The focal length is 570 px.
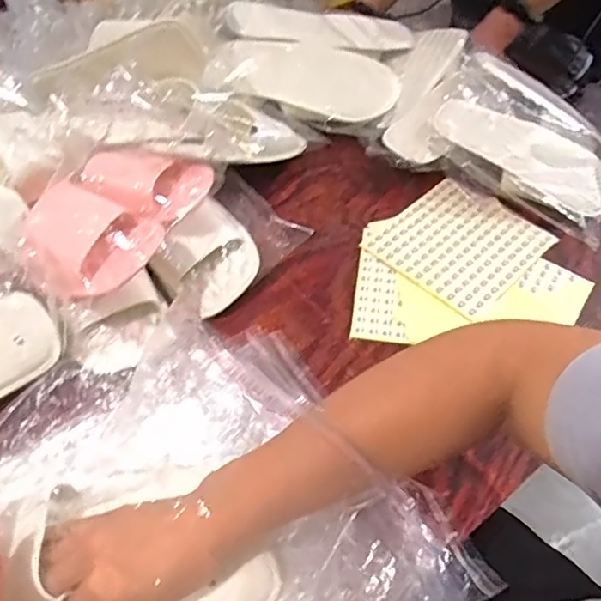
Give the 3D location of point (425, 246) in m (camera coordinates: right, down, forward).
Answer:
(0.145, -0.062, 0.657)

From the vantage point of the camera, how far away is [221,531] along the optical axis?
15.02 inches

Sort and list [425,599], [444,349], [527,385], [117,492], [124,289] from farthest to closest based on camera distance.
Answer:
[124,289]
[117,492]
[425,599]
[444,349]
[527,385]

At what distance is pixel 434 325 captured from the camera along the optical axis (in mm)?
583

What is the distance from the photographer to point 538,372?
33.5 cm

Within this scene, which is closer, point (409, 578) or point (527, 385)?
point (527, 385)

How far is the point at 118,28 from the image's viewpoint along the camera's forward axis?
2.260 feet

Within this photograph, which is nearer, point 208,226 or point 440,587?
point 440,587

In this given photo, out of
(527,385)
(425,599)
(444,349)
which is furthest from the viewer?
(425,599)

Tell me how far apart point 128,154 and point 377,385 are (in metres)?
0.375

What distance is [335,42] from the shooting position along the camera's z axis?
795 millimetres

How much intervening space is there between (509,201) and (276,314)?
1.062 ft

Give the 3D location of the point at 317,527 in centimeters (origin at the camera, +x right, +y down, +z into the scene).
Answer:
(1.3, 17.8, 44.2)

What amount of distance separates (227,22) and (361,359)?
563 mm

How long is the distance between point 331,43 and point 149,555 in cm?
69.2

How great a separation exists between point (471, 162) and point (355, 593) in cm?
48.6

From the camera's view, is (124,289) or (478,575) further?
(124,289)

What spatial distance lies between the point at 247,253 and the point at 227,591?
32.6 centimetres

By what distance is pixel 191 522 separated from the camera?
0.378 metres

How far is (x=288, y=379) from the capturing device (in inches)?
21.39

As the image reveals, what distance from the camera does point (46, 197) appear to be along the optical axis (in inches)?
20.54

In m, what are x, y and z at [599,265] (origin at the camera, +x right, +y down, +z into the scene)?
(0.337, -0.039, 0.636)

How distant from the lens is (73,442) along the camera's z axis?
49.5cm
